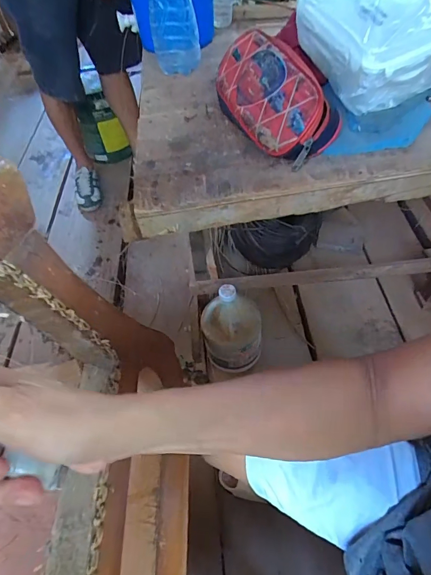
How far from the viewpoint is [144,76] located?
63.9cm

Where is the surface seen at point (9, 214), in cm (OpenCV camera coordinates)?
(-16.3, -5.8, 29.5)

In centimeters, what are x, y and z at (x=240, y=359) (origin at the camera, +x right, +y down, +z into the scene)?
(6.6, 18.8, 95.5)

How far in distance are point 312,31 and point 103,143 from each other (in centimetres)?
132.4

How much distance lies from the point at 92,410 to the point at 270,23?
0.80 metres

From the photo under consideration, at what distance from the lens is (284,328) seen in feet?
3.60

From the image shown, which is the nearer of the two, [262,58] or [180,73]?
[262,58]

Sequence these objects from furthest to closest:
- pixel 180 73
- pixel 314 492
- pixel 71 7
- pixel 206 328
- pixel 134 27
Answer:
pixel 71 7
pixel 206 328
pixel 134 27
pixel 180 73
pixel 314 492

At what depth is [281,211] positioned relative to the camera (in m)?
0.47

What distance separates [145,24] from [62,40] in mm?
661

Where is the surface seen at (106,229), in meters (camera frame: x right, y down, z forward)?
(-0.424, -0.225, 1.429)

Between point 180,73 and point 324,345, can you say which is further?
point 324,345

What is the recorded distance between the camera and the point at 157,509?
374mm

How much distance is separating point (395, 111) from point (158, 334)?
0.42 metres

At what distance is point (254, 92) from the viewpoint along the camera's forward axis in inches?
17.82

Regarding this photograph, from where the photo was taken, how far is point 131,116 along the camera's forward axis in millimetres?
1432

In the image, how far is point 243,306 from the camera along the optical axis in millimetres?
859

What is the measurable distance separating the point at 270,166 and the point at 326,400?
11.75 inches

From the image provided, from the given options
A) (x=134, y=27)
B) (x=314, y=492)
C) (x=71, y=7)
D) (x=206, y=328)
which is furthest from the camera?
(x=71, y=7)

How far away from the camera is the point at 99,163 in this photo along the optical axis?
1.69 metres

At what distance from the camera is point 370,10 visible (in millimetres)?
442

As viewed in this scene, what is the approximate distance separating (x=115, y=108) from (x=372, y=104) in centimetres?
123.2

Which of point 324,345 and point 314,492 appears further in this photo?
point 324,345
